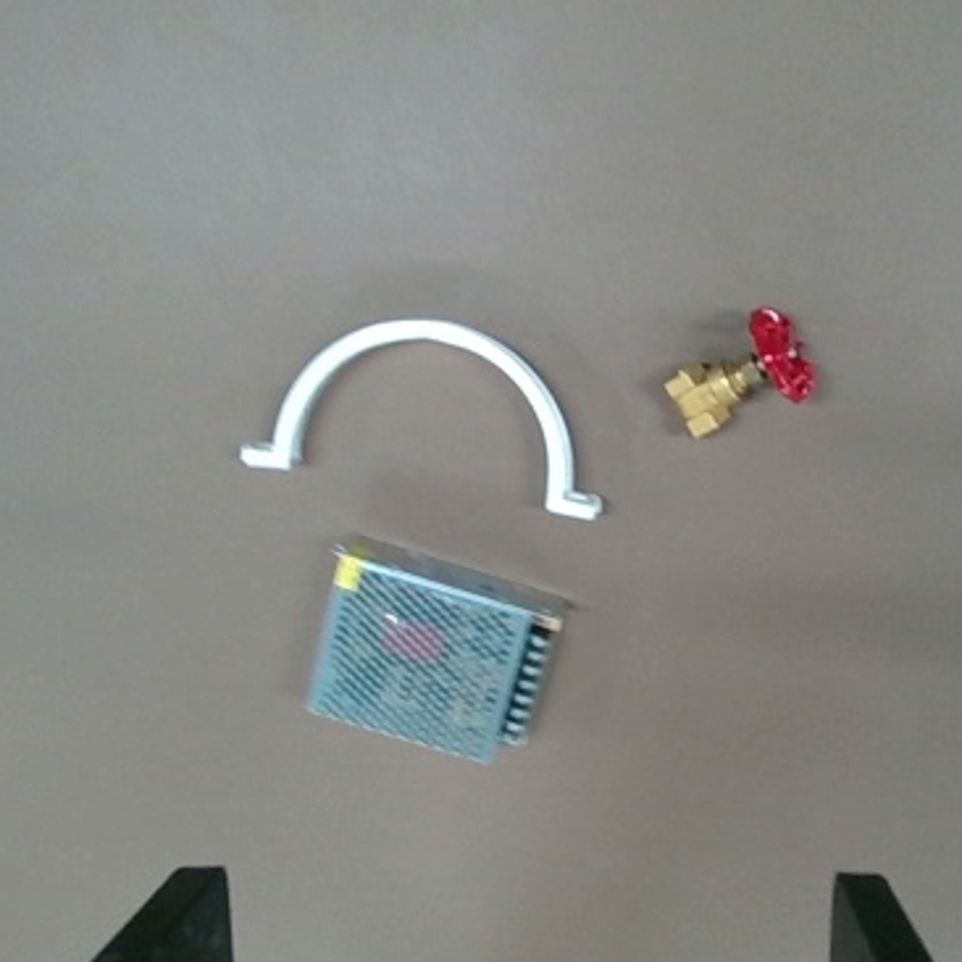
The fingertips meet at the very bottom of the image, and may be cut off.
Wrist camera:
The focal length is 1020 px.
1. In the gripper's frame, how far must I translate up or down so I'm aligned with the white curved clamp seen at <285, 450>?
Up 3.0in
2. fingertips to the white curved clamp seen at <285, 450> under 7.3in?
No
